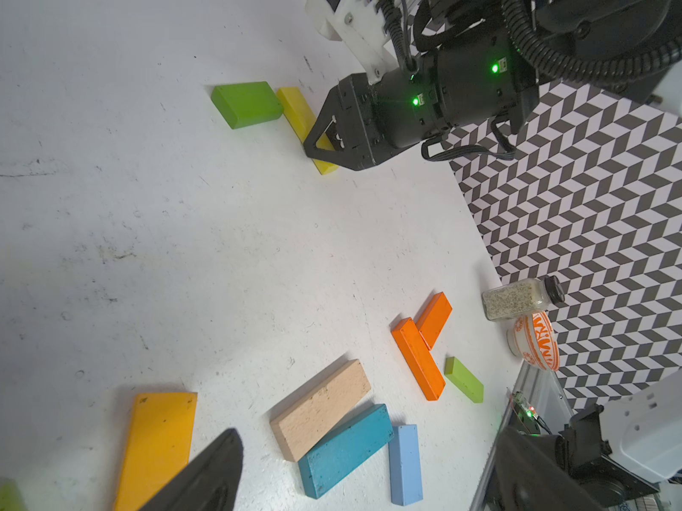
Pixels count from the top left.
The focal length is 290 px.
Of the point at (327,432) and the point at (477,302), the camera is closer to the point at (327,432).
The range from the camera to the point at (530,183) is 56.4 cm.
As the crow flies, the point at (239,106) to the point at (452,231) is 38.6 cm.
Seen from the camera, the point at (239,106) lies at a depth of 26.4 cm.
Relative to the camera, the point at (452,231) is deeper than the point at (296,282) by 24.6 cm.
The direct distance between the point at (324,147) and the point at (327,432) works out to 25.2 cm.
